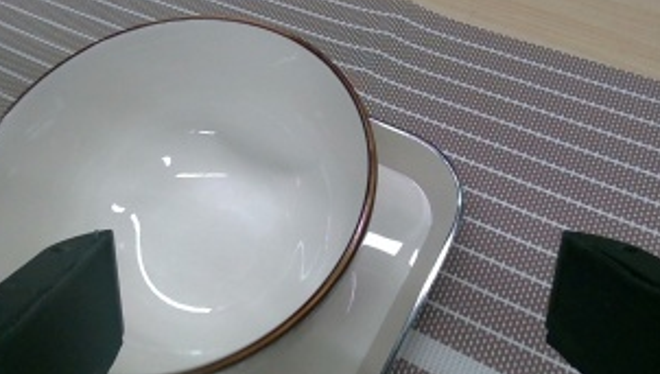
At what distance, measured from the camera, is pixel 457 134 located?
8.44 inches

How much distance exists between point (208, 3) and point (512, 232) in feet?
0.644

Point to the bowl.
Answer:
[167, 193]

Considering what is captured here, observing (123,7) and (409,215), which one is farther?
(123,7)

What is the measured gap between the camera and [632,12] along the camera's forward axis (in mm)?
249

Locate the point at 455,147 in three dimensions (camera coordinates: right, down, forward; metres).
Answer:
(0.054, -0.017, 0.211)

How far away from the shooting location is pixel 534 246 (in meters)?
0.187

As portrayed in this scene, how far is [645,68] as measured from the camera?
23.0 cm

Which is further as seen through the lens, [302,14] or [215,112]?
[302,14]

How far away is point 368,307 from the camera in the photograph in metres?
0.174

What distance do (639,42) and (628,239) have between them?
10.6 centimetres

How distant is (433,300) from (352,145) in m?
0.072

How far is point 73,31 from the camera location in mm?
256

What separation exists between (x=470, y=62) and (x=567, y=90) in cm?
4.4

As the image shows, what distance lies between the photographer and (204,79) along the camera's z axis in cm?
16.4

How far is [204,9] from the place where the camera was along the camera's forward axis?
261mm

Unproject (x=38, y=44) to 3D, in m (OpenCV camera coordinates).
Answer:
(-0.160, -0.078, 0.252)

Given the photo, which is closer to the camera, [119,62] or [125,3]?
[119,62]
